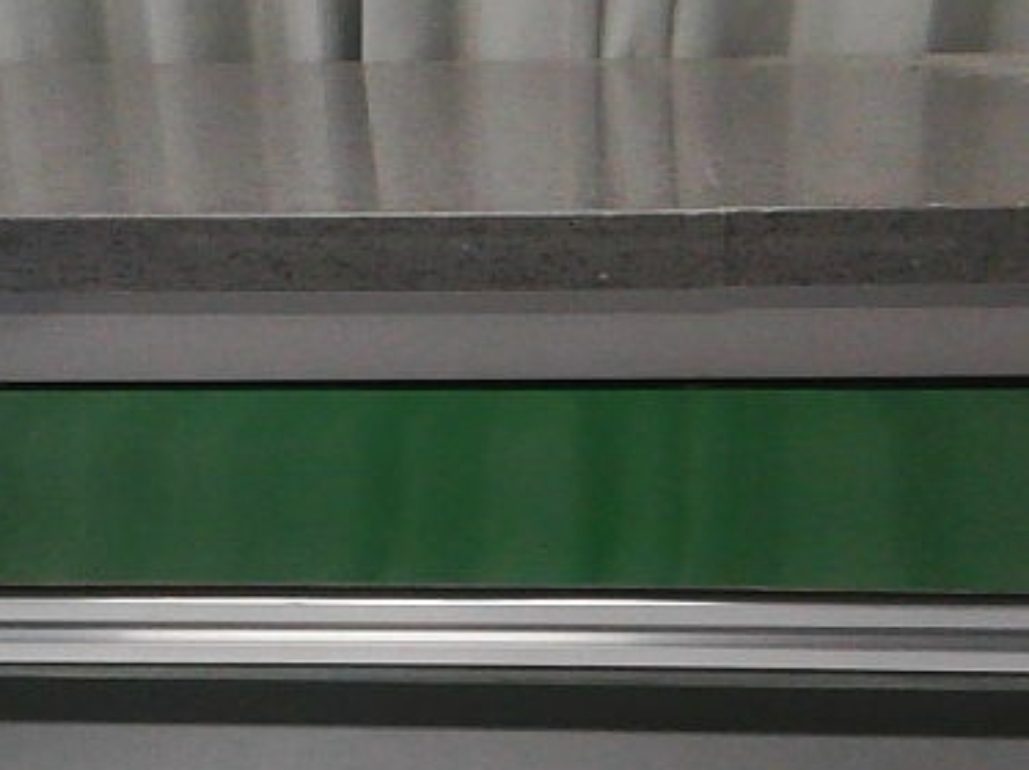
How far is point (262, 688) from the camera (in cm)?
44.0
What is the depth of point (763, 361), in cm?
68.6
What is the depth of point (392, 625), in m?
0.366
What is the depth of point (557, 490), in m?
0.412
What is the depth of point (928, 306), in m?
0.672
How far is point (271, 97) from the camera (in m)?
1.349
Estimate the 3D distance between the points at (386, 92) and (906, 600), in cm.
100.1
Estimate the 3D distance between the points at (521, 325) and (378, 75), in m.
0.639
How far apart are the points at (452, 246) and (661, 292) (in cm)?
10.7
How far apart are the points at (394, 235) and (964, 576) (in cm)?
37.6
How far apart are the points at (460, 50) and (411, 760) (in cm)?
100.0
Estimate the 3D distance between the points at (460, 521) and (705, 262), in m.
0.299
